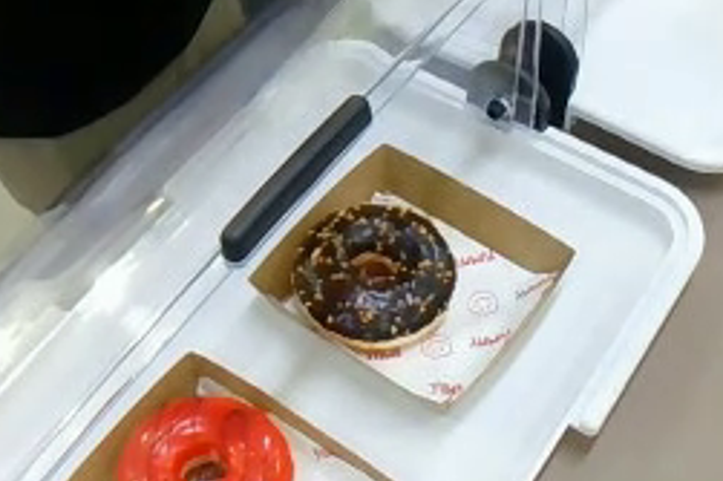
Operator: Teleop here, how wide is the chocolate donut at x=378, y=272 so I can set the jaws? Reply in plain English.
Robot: A gripper closing on the chocolate donut at x=378, y=272 needs an opening of about 92 mm.
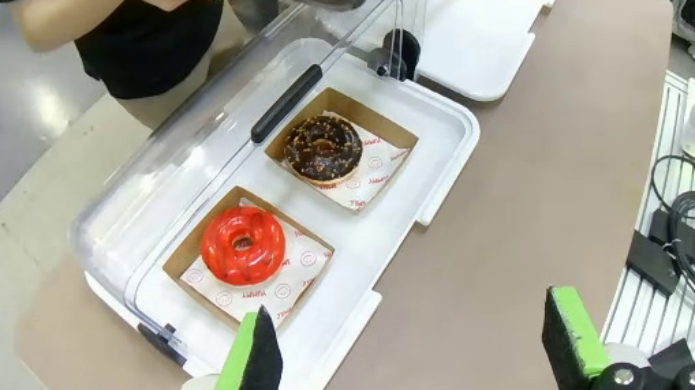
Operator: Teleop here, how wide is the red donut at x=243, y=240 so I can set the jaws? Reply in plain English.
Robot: A gripper closing on the red donut at x=243, y=240 needs an opening of about 89 mm.
